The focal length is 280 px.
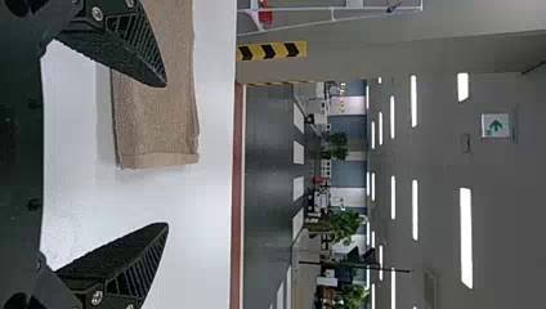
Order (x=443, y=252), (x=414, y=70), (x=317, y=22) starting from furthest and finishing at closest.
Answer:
(x=443, y=252) → (x=414, y=70) → (x=317, y=22)

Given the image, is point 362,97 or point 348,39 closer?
point 348,39

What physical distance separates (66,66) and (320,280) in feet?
32.61

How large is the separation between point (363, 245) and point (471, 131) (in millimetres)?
6719

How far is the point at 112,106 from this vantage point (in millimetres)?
303

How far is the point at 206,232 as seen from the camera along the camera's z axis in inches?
20.11

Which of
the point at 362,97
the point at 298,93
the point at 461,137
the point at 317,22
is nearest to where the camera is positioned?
the point at 317,22

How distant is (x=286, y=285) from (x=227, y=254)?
18.604 ft

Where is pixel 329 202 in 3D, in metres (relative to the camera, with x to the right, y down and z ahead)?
(1.765, 1.688, 9.531)

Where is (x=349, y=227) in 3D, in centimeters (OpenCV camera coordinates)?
(223.5, 228.5, 861.9)

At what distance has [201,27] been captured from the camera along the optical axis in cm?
49.3

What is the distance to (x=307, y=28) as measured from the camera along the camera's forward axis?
2.16 metres

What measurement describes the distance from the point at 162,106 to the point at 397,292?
29.595 feet

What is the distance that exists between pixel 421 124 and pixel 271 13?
4548 millimetres

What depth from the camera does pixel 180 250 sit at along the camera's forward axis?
0.43m

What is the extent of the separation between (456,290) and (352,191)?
5537mm

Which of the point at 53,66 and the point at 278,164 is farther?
the point at 278,164

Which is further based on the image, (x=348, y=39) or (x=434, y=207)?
(x=434, y=207)

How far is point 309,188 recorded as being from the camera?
9523 mm

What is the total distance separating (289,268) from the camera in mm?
6009

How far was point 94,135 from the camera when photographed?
0.916 feet

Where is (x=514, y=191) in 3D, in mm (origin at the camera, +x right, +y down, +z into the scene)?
(2271, 363, 2651)

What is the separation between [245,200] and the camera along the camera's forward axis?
344.3cm
